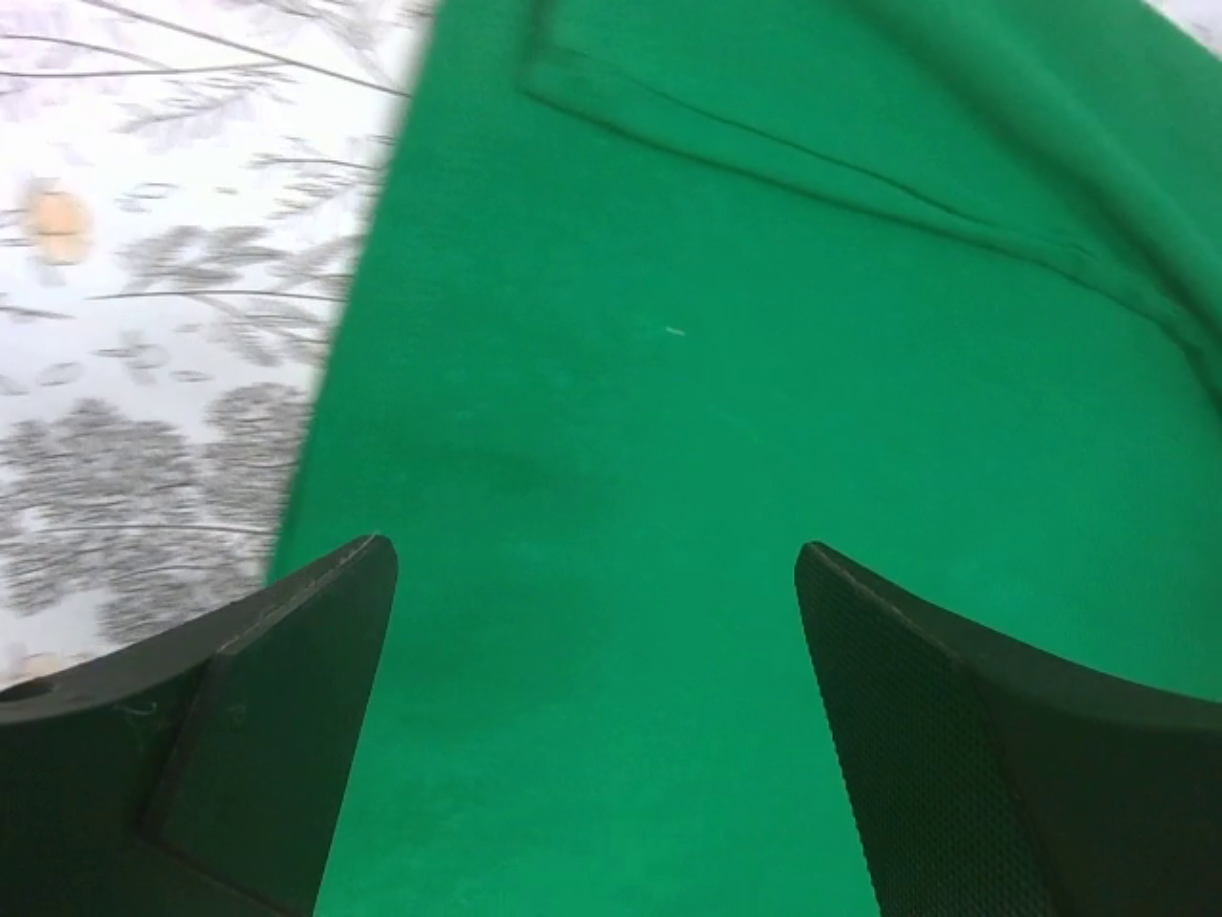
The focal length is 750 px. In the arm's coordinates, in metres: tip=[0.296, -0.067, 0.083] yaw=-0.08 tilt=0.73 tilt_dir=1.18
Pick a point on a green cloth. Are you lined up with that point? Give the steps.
Green cloth: at (732, 281)
Going straight down, the gripper lands at: (529, 486)
Offset right in the image ~ 0.060 m
Offset up in the image ~ 0.057 m
Image right, in the arm's axes = (cos(yaw), sin(yaw)) = (cos(-0.08), sin(-0.08)) = (0.997, -0.080)
Image up, in the arm's axes = (-sin(yaw), cos(yaw)) = (0.080, 0.997)
Move = offset right * image right + offset up * image up = 0.060 * (0.997, -0.080) + 0.057 * (0.080, 0.997) = (0.064, 0.052) m
Target = tip + move = (0.296, -0.067) + (0.064, 0.052) = (0.360, -0.015) m
Length of the move = sqrt(0.064**2 + 0.052**2) = 0.082 m
Lined up (within 0.02 m)? 0.082 >= 0.02, so no
